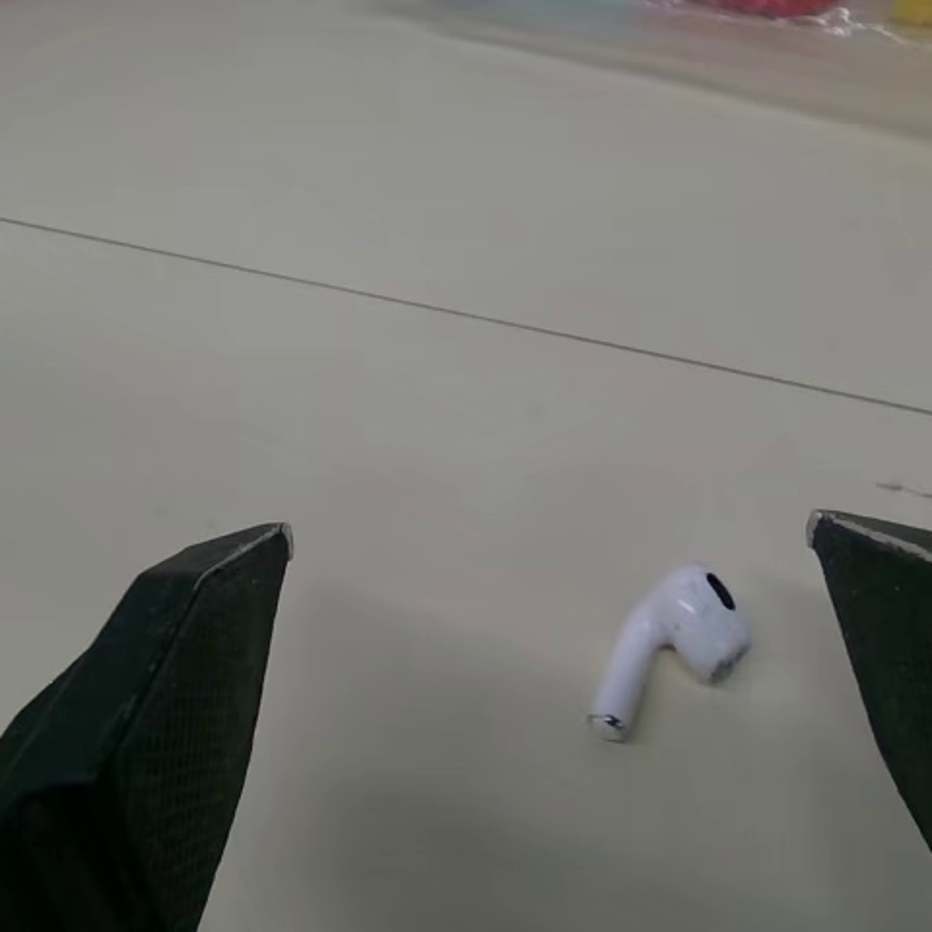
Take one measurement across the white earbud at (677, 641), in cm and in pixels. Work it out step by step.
Physical size ≈ 3.3 cm
Edges: (588, 718), (731, 595)
Size in the image = √((731 − 588)² + (718 − 595)²) = 189 px
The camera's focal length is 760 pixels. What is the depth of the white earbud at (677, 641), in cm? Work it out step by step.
Depth = focal length × physical size / size in the image = 760 × 3.3 / 189 = 13.3 cm
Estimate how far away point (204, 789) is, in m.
0.07
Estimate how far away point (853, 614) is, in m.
0.09
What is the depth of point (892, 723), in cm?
8.3
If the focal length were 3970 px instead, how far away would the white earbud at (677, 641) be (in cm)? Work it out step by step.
Depth = focal length × physical size / size in the image = 3970 × 3.3 / 189 = 69.3 cm
